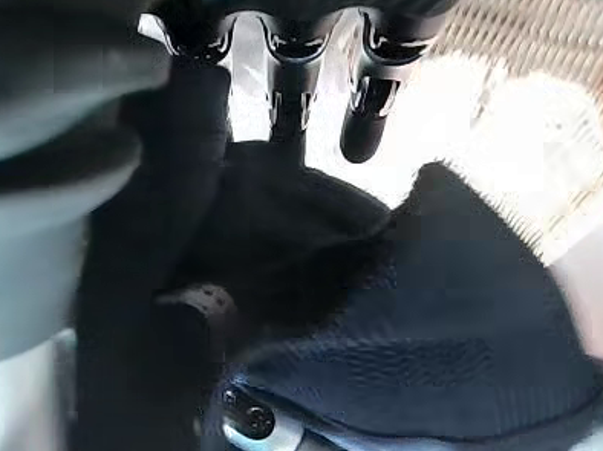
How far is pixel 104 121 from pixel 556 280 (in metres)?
0.10

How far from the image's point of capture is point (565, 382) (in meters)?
0.11

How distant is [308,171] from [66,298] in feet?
0.23

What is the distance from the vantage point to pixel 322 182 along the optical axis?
4.80 inches

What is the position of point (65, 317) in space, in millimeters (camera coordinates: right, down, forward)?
(-35, 13, 67)

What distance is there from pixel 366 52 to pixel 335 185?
0.04m

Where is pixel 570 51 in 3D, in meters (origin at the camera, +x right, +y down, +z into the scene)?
(0.169, -0.109, 0.358)

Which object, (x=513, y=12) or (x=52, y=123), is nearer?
(x=52, y=123)

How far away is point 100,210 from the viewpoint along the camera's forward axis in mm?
102

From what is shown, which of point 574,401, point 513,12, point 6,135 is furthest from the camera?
point 513,12

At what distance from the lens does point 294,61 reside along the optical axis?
0.477 feet

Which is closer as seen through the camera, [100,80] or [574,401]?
[100,80]

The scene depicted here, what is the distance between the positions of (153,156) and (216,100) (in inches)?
0.83

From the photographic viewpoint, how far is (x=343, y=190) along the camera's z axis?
0.12 m

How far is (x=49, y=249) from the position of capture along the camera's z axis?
58mm

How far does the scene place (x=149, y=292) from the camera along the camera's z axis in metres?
0.10

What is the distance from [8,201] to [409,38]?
9.8 cm

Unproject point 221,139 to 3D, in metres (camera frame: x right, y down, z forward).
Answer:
(-0.020, -0.021, 0.120)

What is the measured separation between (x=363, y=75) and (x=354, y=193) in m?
0.04

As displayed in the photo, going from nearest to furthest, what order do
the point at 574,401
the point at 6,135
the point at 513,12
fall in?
the point at 6,135, the point at 574,401, the point at 513,12

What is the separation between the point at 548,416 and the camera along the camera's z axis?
104 millimetres

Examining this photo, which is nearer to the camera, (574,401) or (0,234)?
(0,234)

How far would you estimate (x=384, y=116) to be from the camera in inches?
6.31
